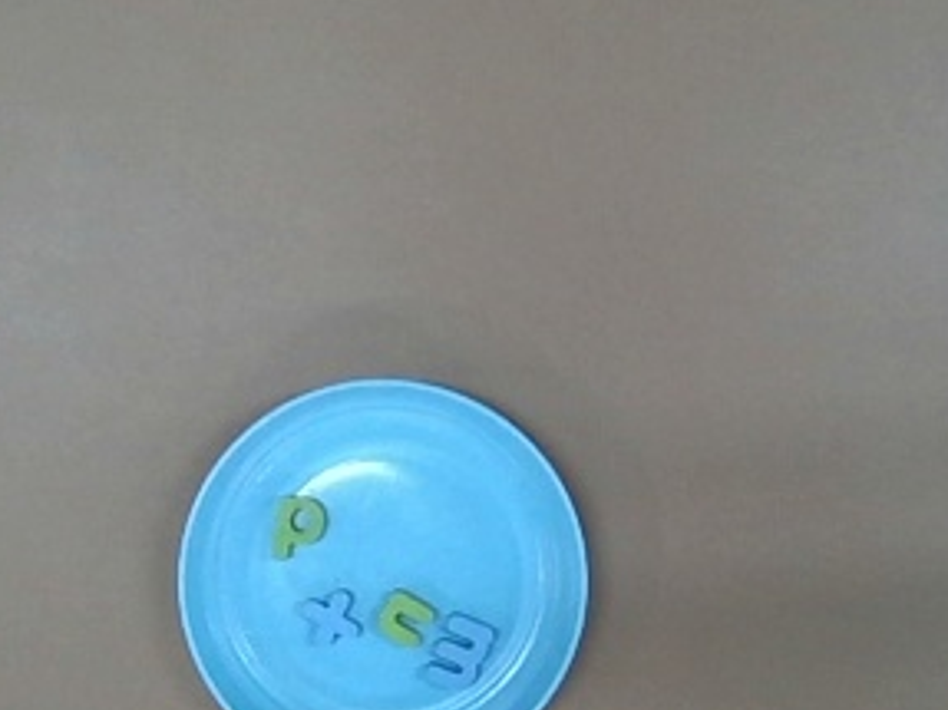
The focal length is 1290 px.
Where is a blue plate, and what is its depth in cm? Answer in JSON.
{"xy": [381, 553], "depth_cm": 64.4}
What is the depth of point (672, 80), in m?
0.642
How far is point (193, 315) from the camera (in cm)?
64.4
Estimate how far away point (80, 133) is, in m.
0.640
